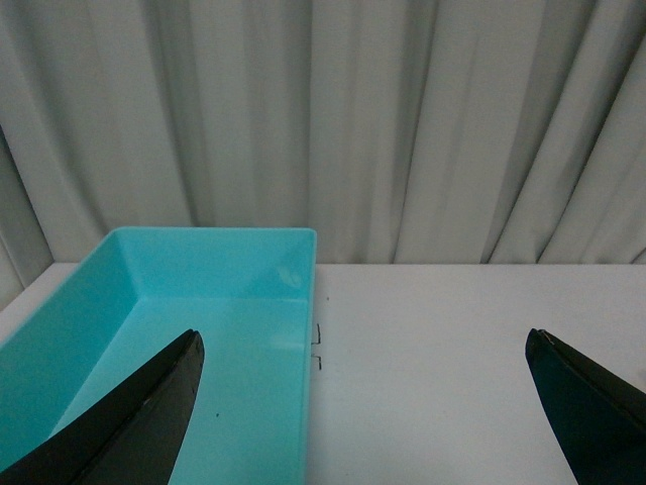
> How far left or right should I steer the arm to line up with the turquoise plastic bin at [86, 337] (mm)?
252 left
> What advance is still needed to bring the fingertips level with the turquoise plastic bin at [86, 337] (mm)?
234
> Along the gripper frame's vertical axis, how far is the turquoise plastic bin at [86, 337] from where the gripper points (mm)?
217 down
